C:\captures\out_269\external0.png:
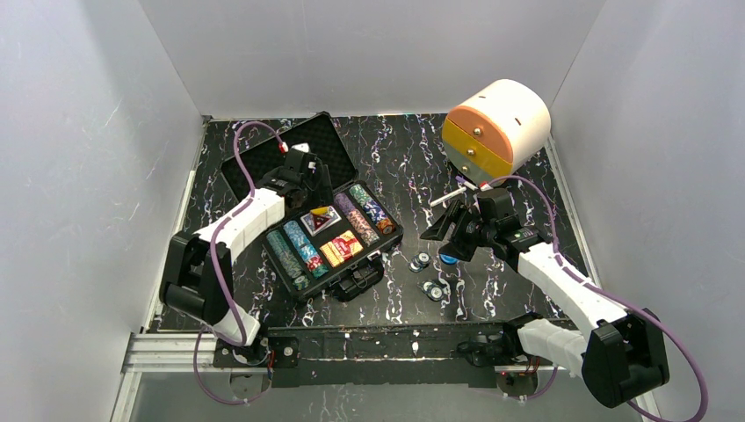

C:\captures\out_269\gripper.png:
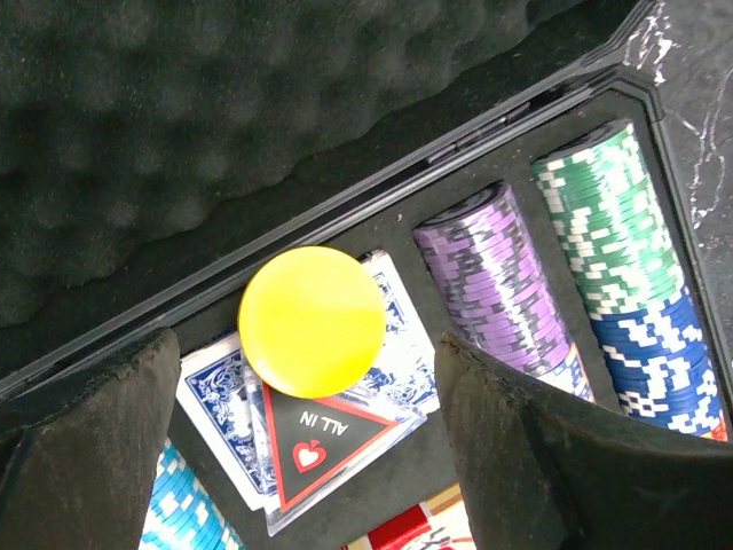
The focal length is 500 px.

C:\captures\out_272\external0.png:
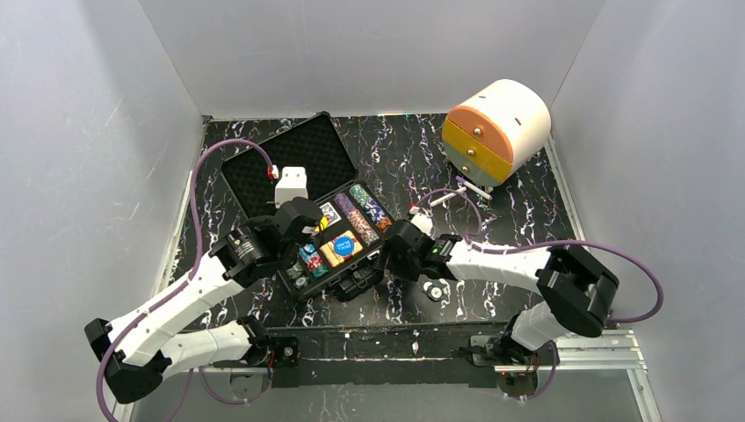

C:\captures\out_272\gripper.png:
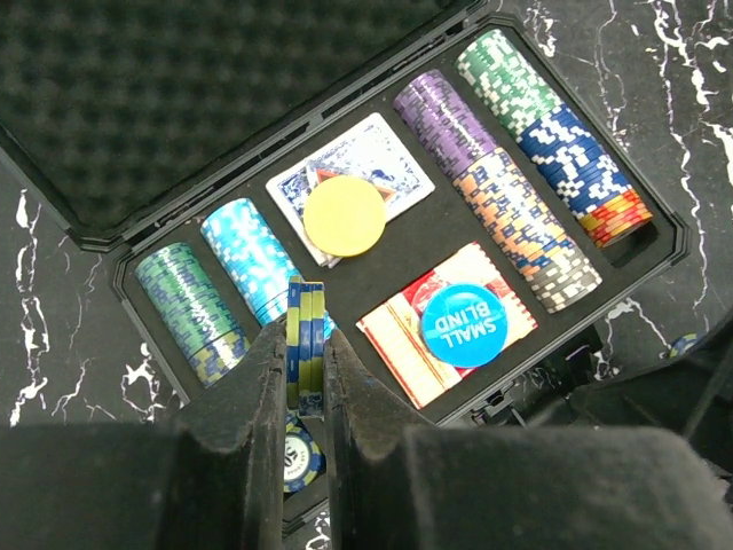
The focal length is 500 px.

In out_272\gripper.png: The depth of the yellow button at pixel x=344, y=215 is 30.3 cm.
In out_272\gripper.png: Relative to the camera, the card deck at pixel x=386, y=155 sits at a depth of 32.6 cm.
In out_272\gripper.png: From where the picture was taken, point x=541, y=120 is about 32.7 cm away.
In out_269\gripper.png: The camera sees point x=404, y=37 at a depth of 16.2 cm.
